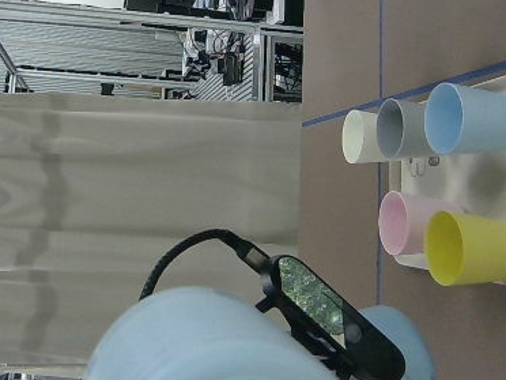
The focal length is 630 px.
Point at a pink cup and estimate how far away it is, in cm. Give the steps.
Pixel: (406, 211)
Edge pixels: (413, 253), (423, 197)
Span in pixels = sqrt((423 - 413)**2 + (253 - 197)**2) = 57 px
Physical span ~ 6.6 cm
Distance = focal length * physical span / span in pixels = 630 * 6.6 / 57 = 72.9 cm
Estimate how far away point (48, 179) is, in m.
1.912
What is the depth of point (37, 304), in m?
1.850
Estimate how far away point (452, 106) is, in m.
0.684
